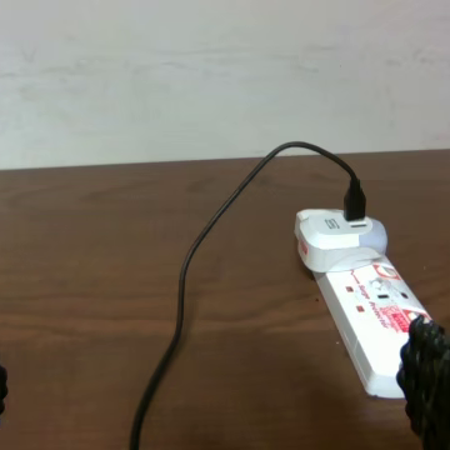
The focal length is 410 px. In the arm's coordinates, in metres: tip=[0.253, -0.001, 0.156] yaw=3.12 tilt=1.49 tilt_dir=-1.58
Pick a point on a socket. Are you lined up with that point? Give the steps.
Socket: at (368, 298)
Going straight down, the gripper lands: below the image
Gap right in the image: about 0.121 m
Gap up in the image: about 0.176 m
Image right, in the arm's axes = (cos(yaw), sin(yaw)) = (cos(3.12), sin(3.12)) = (-1.000, 0.022)
Image up, in the arm's axes = (-sin(yaw), cos(yaw)) = (-0.022, -1.000)
Move = gap right * image right + gap up * image up = 0.121 * (-1.000, 0.022) + 0.176 * (-0.022, -1.000) = (-0.125, -0.173) m
Goal = tip + move = (0.253, -0.001) + (-0.125, -0.173) = (0.128, -0.174) m
Distance to move = sqrt((-0.125)^2 + (-0.173)^2) = 0.213 m
Lined up (within 0.02 m)? 0.213 >= 0.02, so no
